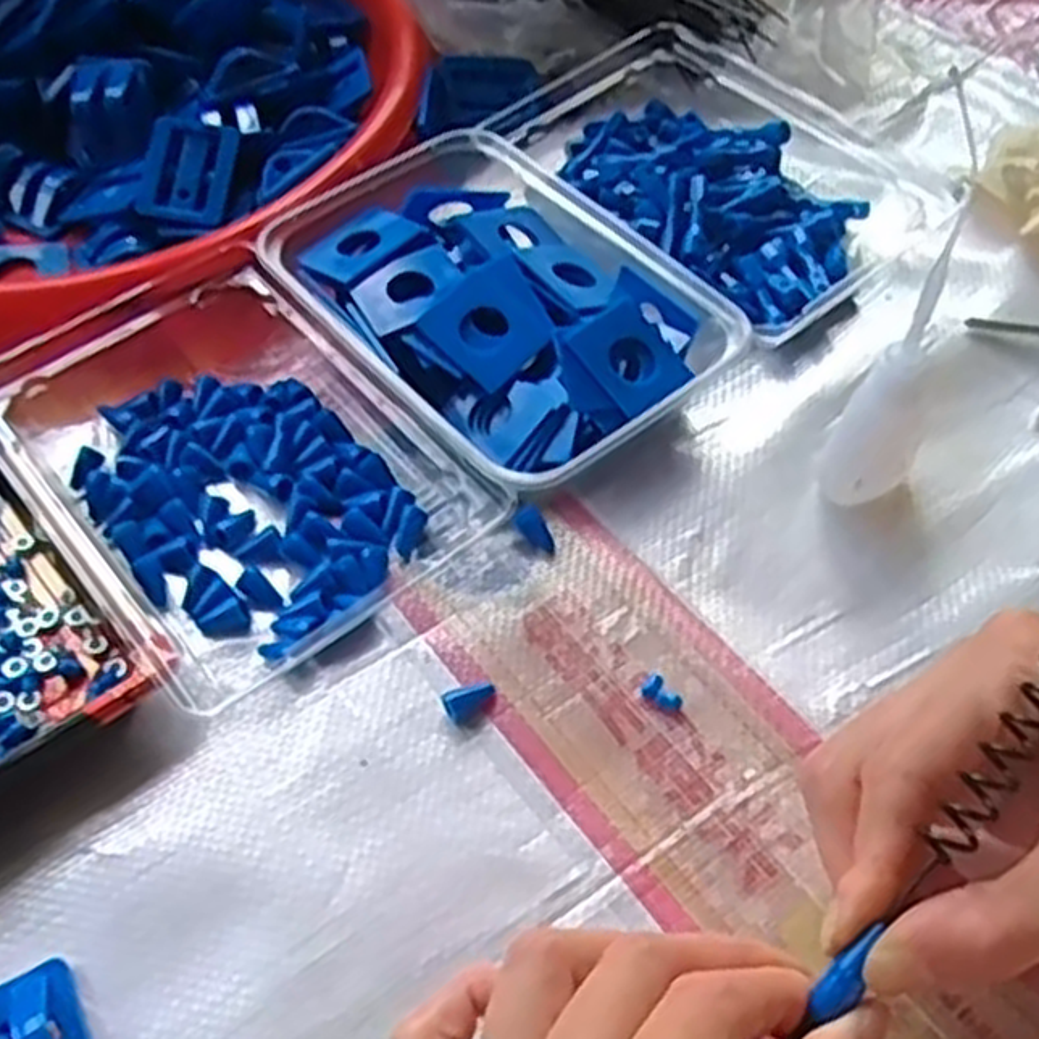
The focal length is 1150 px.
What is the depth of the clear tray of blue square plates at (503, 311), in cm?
43.2
